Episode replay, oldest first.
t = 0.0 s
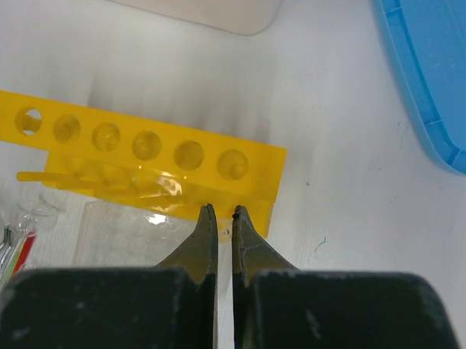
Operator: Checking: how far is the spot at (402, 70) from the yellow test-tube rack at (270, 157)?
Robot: Roughly 17.7 centimeters.
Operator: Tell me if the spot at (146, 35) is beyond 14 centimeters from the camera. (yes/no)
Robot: Yes.
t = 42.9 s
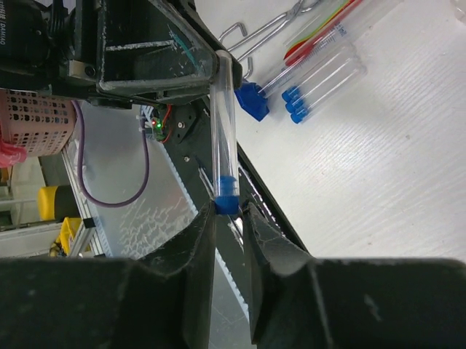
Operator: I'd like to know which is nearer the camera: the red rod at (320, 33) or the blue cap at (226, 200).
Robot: The blue cap.
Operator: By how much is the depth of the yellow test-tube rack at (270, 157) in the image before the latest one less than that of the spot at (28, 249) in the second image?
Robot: 296.4 centimeters.
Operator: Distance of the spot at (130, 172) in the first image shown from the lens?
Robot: Roughly 29.4 centimeters.
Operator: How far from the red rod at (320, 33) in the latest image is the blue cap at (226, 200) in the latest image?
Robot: Roughly 23.6 centimeters.
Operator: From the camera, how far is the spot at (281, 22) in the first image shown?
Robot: Roughly 30.6 centimeters.
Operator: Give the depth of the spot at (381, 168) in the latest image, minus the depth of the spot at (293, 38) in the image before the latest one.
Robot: -4.7 centimeters.
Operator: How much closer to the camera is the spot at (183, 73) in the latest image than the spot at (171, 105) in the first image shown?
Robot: 16.1 centimeters.
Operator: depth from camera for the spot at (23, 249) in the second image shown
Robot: Roughly 313.7 centimeters.
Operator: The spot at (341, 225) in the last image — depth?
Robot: Roughly 28.7 centimeters.
